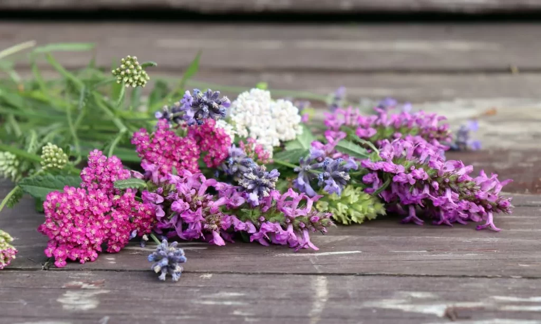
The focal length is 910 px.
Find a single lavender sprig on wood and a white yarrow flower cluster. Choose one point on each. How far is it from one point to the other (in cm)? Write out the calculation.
Single lavender sprig on wood: pixel (167, 260), depth ≈ 43.0 cm
White yarrow flower cluster: pixel (265, 118), depth ≈ 50.7 cm
Gap in the image plane ≈ 8.4 cm
Depth gap = 50.7 - 43.0 = 7.7 cm
Distance = sqrt(gap in the image plane^2 + depth gap^2) = sqrt(8.4^2 + 7.7^2) = 11.4 cm
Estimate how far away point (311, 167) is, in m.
0.474
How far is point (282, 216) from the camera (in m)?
0.458
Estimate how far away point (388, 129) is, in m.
0.526
